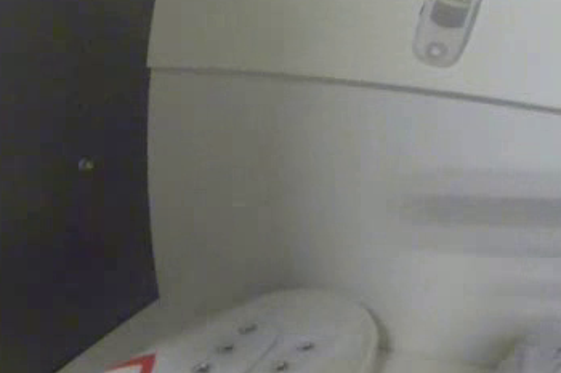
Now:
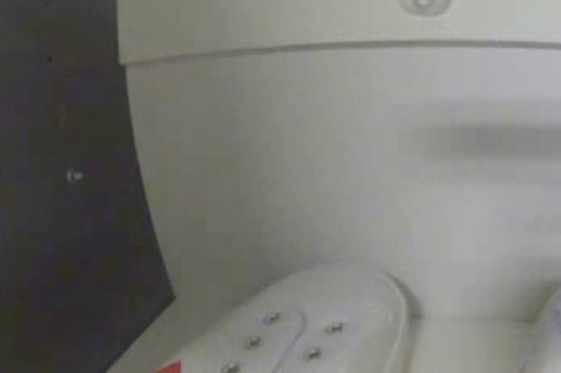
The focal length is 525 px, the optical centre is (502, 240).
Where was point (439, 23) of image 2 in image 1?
[448, 74]
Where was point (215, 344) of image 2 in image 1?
[191, 344]
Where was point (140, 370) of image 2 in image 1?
[115, 356]
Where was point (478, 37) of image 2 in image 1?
[482, 93]
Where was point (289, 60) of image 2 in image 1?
[304, 90]
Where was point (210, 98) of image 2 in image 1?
[225, 115]
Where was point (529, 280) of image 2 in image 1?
[500, 330]
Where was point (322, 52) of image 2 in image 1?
[336, 87]
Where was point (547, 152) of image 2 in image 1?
[530, 210]
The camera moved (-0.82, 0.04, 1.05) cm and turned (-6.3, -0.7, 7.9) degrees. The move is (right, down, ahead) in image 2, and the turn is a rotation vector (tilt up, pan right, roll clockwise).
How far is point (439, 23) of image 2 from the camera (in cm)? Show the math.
In image 1: (448, 74)
Lens distortion: too large to triangulate
Estimated depth ≈ 20.7 cm
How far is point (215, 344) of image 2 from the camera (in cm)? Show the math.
In image 1: (191, 344)
Lens distortion: too large to triangulate
Estimated depth ≈ 18.4 cm
